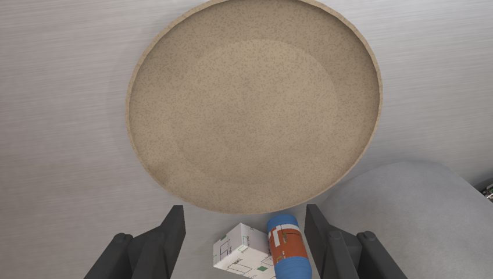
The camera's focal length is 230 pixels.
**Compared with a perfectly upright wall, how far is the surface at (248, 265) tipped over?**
about 90°

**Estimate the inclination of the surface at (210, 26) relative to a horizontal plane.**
about 26°

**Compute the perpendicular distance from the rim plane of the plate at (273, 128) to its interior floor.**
about 0.017 m

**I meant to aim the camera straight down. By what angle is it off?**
about 36°

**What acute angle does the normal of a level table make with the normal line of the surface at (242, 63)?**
about 0°

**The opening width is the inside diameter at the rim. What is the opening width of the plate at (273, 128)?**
about 0.210 m

